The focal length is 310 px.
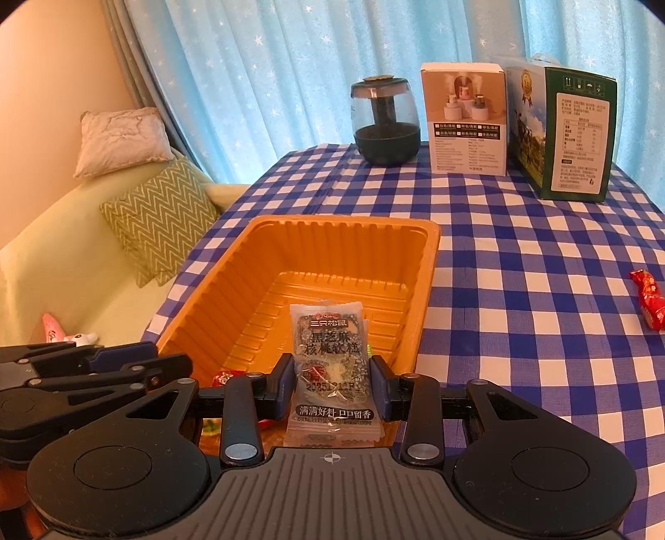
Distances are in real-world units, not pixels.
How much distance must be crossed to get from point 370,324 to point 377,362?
0.572 feet

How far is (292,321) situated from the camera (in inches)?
5.98

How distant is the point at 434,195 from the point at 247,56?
2.656 ft

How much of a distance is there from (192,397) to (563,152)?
1.599 ft

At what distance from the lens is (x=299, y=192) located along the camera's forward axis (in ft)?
1.749

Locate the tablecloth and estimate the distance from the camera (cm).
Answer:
[519,290], 27.9 cm

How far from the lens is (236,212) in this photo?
1.739 feet

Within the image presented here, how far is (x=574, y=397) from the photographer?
187 millimetres

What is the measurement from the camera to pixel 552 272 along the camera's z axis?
28.1 cm

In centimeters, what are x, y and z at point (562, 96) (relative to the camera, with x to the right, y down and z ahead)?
(30.1, -24.9, 26.0)

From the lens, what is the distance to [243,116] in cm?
101.0

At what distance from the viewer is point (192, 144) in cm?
120.4

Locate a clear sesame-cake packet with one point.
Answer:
(328, 366)

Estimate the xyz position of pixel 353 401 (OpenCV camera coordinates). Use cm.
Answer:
(0.9, 4.8, 12.6)

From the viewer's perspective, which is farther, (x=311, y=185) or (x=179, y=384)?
(x=311, y=185)

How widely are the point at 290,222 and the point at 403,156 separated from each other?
0.996 feet

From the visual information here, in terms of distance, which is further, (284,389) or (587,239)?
(587,239)

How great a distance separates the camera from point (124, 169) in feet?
3.246

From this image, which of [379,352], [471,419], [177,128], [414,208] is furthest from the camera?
[177,128]
